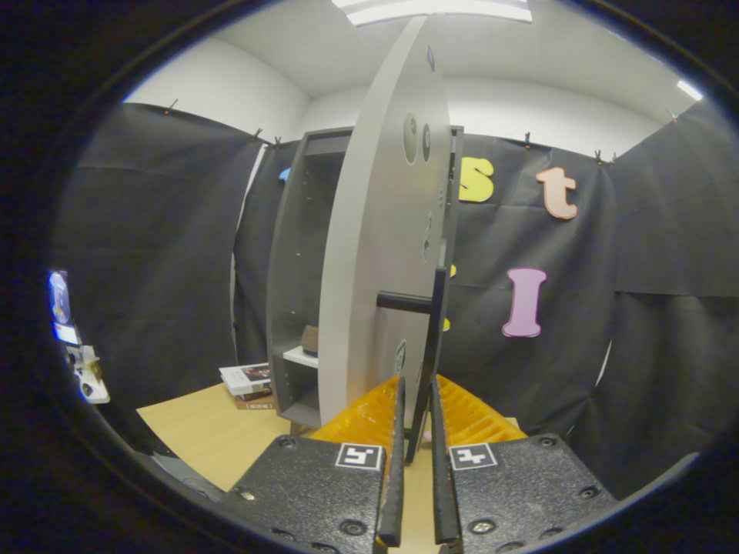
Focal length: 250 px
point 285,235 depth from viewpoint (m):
0.559
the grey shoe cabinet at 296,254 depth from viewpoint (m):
0.611
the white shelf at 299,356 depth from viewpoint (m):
0.565
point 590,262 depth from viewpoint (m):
0.688
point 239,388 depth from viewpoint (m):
0.658
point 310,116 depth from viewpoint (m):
1.739
